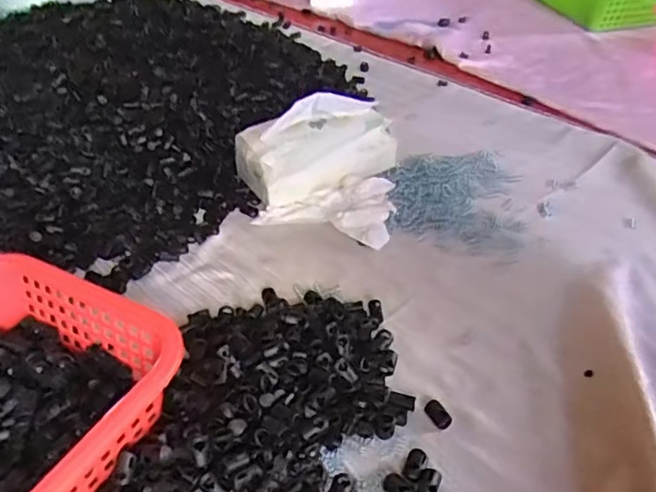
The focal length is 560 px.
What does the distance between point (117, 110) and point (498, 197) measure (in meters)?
0.43

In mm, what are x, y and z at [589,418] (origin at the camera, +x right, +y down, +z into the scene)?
(189, 124, 406)

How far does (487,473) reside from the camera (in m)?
0.38

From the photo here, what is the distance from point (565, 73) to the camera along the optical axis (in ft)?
2.77

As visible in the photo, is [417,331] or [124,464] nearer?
[124,464]

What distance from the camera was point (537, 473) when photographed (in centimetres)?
37.6

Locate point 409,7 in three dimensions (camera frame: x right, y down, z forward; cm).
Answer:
(15.2, -44.7, 105.4)

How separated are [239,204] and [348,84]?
30.0 cm

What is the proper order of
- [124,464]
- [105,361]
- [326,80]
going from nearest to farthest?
[124,464] < [105,361] < [326,80]

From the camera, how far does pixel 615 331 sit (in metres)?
0.46

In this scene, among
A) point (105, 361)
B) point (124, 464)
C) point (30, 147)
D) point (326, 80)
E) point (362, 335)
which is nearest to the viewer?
point (124, 464)

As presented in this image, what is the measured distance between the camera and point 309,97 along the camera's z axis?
1.861 ft

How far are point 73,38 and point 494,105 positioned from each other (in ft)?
2.05

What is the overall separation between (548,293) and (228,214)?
1.076ft

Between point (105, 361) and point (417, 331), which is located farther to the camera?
point (417, 331)

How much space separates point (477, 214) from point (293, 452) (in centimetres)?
32.2

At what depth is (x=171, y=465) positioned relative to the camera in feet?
1.17

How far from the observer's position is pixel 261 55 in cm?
82.6

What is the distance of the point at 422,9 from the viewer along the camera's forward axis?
1.03m

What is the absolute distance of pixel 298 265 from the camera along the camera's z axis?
20.70 inches

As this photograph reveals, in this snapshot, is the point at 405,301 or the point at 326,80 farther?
the point at 326,80

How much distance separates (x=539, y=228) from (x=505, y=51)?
1.545 ft

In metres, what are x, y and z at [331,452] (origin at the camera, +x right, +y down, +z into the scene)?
(0.002, 0.139, 0.381)
